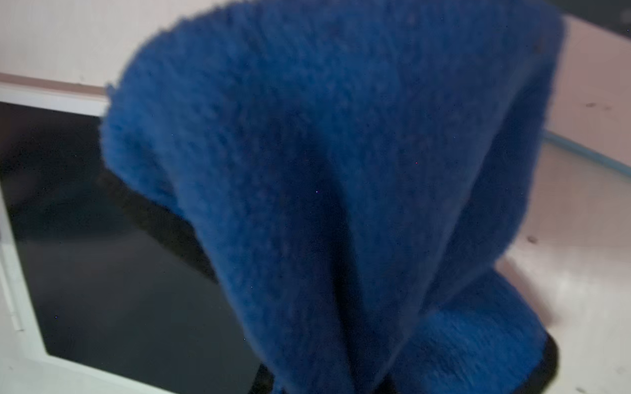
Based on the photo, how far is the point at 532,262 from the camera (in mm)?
111

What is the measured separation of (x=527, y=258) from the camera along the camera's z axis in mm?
112

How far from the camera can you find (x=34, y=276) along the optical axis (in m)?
0.21

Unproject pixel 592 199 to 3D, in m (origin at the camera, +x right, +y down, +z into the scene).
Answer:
(0.088, 0.001, 0.097)

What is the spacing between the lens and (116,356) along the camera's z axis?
0.704ft

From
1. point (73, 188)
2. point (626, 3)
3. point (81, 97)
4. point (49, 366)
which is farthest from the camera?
point (49, 366)

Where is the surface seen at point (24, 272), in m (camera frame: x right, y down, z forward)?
(-0.163, 0.038, 0.218)

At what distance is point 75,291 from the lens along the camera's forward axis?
0.678 ft

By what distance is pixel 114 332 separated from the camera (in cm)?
20.7

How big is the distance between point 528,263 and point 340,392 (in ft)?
0.27

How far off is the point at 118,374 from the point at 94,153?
126 mm

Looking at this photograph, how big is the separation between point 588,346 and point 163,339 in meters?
0.19

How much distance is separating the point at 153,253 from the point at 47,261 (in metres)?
0.08

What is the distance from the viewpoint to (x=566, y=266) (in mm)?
107

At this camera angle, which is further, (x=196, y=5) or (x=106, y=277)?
(x=106, y=277)

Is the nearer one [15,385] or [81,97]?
[81,97]

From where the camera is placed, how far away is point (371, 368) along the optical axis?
0.07 metres

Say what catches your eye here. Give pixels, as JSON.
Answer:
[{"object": "bunched blue cloth", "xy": [340, 152]}]
